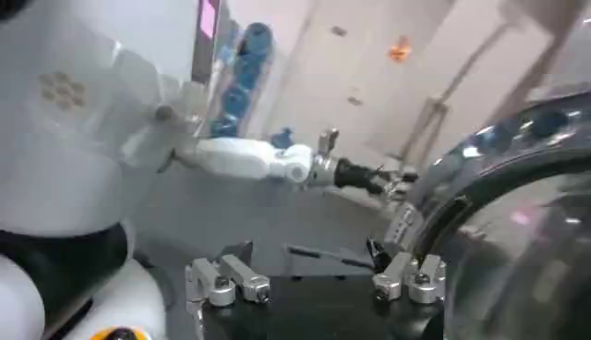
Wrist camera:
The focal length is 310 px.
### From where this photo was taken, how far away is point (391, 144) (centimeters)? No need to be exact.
Somewhere near 162 cm.

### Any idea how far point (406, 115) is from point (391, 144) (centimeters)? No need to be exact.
Just about 17 cm.

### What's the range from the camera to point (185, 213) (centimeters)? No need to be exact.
Its depth is about 148 cm.

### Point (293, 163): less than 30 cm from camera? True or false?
False

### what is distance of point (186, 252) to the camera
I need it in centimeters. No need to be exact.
About 121 cm.

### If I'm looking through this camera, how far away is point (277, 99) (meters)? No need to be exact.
About 2.80 m.

